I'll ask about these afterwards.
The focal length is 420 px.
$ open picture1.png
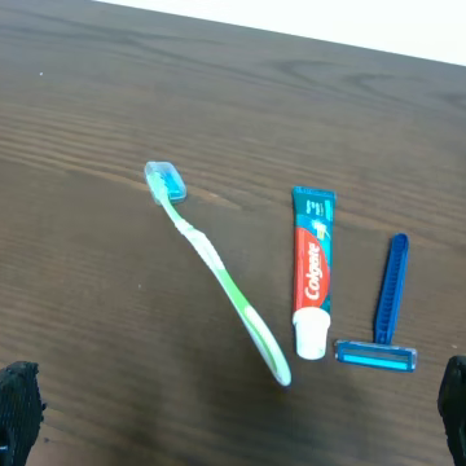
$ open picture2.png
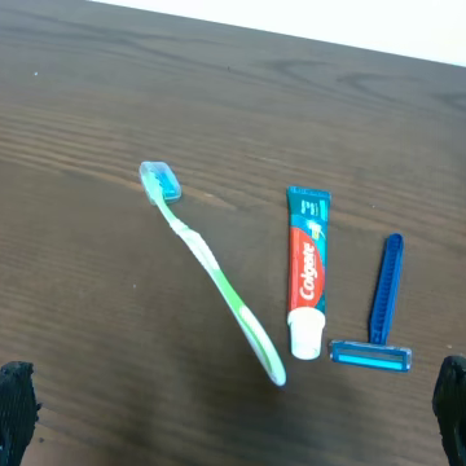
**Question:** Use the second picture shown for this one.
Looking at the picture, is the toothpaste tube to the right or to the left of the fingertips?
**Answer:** Right.

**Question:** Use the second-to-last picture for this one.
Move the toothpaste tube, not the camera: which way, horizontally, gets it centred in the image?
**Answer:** Left.

